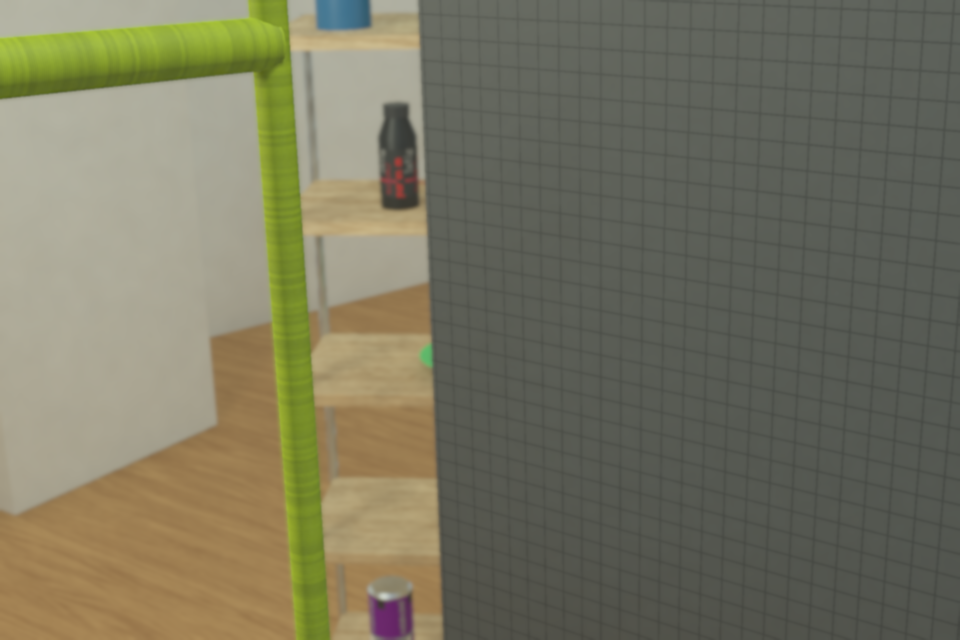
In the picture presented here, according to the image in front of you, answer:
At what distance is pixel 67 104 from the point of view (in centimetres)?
264.9

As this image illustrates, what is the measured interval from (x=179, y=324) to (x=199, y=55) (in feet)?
8.842

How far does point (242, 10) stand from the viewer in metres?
3.523

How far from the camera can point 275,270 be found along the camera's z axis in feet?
1.203

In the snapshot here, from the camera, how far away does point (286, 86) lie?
0.353 metres

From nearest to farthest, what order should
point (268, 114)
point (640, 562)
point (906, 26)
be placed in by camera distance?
point (268, 114)
point (906, 26)
point (640, 562)

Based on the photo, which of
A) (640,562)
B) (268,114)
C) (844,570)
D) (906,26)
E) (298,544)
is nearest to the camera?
(268,114)

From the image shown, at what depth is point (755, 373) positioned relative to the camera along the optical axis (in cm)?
59.7

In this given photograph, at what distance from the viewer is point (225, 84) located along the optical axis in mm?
3541

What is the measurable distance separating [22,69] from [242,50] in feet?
0.181

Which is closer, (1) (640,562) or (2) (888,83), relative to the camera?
(2) (888,83)

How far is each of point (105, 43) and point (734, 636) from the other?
42.8cm

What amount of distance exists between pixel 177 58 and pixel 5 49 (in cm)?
4.0

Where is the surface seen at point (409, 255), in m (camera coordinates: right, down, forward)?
(-0.198, -0.181, 4.030)

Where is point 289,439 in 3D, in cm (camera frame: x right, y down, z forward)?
(-5.1, 3.2, 38.1)

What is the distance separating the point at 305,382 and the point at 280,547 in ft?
7.343

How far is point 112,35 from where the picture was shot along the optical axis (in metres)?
0.321

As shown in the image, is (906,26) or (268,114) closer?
(268,114)

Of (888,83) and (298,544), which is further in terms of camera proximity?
(888,83)

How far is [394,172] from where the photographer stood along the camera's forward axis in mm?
1560

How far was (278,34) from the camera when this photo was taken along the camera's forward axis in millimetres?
347

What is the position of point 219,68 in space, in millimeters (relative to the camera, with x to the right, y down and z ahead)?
(-62, -60, 339)
